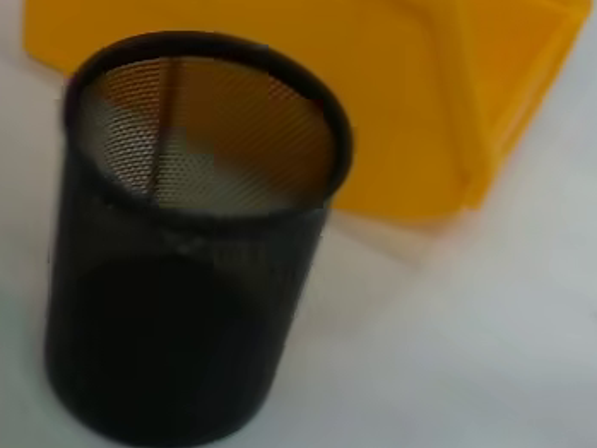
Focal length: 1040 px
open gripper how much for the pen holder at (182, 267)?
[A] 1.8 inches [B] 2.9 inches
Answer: B
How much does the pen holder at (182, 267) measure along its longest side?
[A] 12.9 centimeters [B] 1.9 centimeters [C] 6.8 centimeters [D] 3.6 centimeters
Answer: A
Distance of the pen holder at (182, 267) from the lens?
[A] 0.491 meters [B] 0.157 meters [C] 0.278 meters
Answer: C
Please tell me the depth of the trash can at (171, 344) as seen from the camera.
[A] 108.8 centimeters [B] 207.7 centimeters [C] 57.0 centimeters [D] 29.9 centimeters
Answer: D
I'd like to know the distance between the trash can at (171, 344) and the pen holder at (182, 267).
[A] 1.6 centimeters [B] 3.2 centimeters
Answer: B
